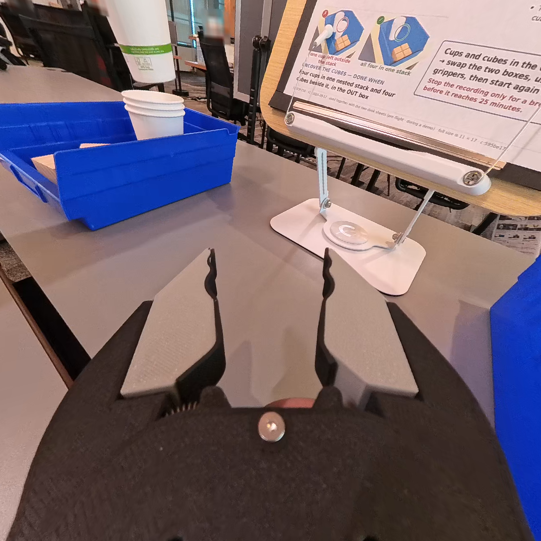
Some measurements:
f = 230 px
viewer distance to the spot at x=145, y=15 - 28 centimeters
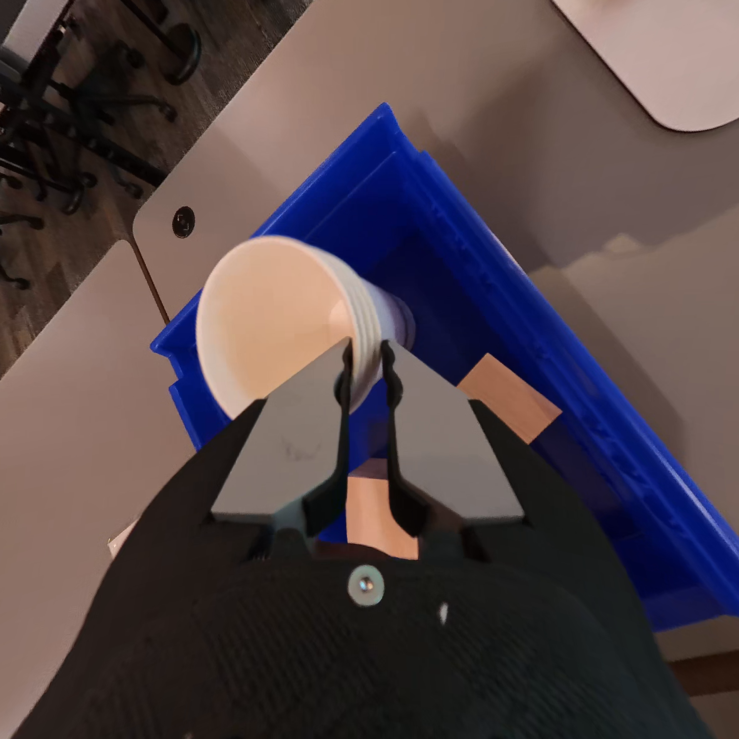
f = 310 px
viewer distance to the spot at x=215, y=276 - 14 centimeters
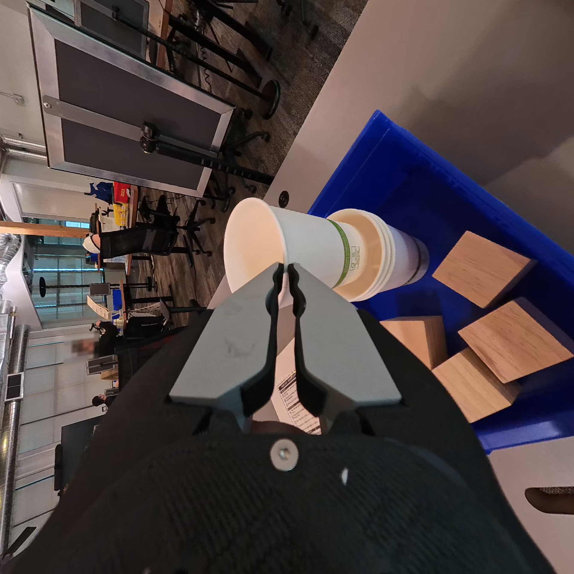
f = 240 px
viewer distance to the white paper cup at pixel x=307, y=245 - 16 centimeters
